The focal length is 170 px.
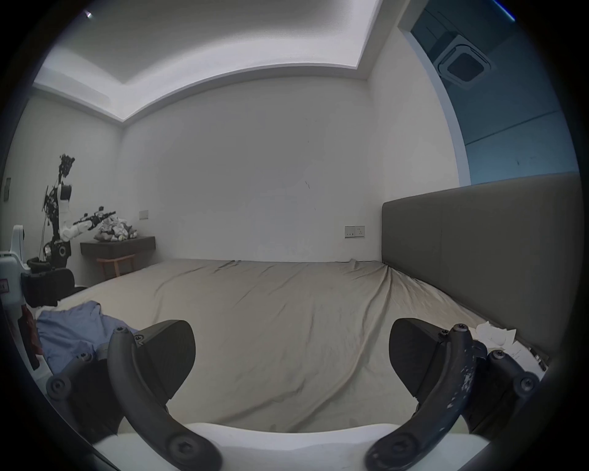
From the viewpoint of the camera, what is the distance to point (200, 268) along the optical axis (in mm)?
1218

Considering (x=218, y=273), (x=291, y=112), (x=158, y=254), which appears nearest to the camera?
(x=218, y=273)

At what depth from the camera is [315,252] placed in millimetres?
1439

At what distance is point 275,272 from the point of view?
45.67 inches

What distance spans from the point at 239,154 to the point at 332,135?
0.830 metres

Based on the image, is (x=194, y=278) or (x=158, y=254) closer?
(x=194, y=278)

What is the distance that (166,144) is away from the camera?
1.383 m

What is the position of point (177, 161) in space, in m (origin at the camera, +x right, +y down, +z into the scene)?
(-1.178, -0.751, 1.399)

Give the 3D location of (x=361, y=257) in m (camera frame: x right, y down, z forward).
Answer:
(0.582, 0.186, 1.429)

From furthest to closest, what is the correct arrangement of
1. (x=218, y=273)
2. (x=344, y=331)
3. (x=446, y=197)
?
(x=218, y=273), (x=446, y=197), (x=344, y=331)

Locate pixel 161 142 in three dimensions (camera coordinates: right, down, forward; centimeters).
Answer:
(-148.7, -104.3, 138.1)

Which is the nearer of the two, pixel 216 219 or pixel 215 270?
pixel 215 270

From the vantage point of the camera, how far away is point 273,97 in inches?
51.69

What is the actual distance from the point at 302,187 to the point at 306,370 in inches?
50.22

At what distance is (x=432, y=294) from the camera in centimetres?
64.1

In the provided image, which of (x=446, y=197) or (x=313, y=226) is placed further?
(x=313, y=226)

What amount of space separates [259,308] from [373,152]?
149.8 centimetres

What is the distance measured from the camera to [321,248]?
1433 mm

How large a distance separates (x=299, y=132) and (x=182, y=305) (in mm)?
1505

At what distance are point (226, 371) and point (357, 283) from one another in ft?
2.577

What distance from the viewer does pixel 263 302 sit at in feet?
2.376

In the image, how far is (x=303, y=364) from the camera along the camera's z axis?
1.198 ft

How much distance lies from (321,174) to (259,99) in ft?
3.202
